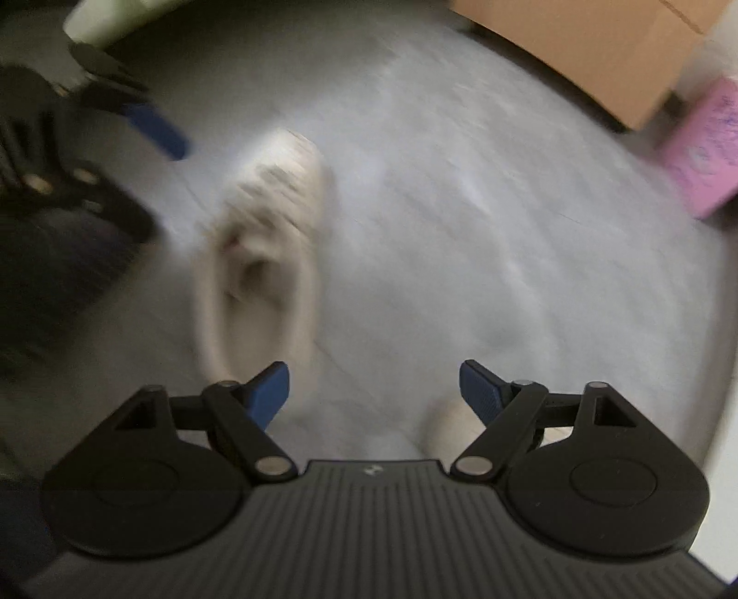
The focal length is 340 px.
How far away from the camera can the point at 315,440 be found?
0.29 metres

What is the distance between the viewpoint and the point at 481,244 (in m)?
0.37

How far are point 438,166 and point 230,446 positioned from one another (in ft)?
1.31

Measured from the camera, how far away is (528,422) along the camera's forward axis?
0.07 m

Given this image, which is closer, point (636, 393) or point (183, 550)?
point (183, 550)

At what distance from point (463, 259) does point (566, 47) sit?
40.2cm

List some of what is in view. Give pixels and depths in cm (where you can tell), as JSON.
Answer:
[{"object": "cardboard box", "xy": [577, 51], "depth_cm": 36.4}, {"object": "pink box", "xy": [706, 157]}, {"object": "large sneaker", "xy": [263, 258]}]

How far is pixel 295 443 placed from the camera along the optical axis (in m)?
0.29

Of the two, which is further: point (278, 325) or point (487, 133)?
point (487, 133)

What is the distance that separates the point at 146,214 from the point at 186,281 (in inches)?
4.36

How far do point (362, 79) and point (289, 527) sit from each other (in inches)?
21.51

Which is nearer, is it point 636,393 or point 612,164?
point 636,393

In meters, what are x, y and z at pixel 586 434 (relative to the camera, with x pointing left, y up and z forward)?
(-0.046, -0.032, 0.060)

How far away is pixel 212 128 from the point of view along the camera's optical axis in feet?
1.34

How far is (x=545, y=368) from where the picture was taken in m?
0.32

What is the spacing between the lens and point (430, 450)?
0.29 metres

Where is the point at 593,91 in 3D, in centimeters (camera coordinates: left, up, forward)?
(-34.7, 31.4, 39.5)

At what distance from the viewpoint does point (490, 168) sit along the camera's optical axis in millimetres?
406
